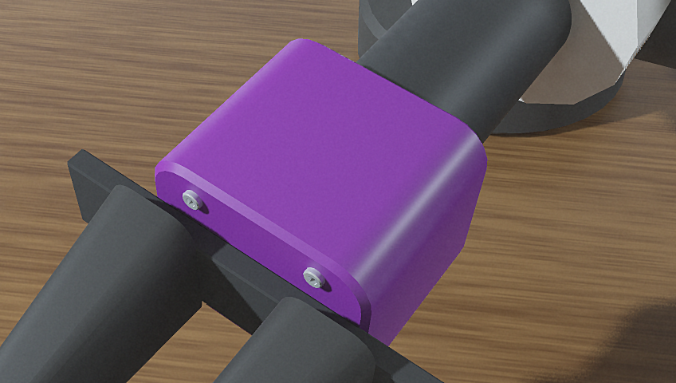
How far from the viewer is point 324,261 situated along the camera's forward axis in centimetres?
19.8

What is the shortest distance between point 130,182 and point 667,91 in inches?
13.00

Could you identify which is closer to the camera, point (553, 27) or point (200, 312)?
point (553, 27)

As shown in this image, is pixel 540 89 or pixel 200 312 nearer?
pixel 540 89

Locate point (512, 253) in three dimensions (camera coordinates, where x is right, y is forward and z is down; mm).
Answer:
(72, 389, 25)

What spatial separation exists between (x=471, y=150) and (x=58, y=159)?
260 mm

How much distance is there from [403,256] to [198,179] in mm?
48

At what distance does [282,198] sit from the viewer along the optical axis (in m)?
0.206

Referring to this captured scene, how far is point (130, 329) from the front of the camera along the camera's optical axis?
0.684ft

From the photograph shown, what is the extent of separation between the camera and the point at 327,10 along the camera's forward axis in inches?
20.57

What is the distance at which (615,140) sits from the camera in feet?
1.454

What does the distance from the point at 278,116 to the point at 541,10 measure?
0.302 ft

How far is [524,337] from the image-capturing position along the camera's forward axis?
14.04 inches

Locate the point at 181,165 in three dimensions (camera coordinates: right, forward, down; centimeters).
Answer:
(-3.5, 21.0, -0.6)

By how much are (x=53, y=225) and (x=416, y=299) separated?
0.212 m

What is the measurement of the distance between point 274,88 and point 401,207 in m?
0.044

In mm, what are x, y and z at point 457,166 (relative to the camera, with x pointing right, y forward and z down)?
(28, 218, -6)

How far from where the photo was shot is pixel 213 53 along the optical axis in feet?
1.609

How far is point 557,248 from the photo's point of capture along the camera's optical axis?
0.391 metres

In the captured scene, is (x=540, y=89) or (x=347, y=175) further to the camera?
(x=540, y=89)

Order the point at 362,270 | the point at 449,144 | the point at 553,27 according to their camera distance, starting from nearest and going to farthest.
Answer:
the point at 362,270 < the point at 449,144 < the point at 553,27

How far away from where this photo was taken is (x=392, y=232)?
205mm

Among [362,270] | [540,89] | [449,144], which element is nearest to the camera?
[362,270]
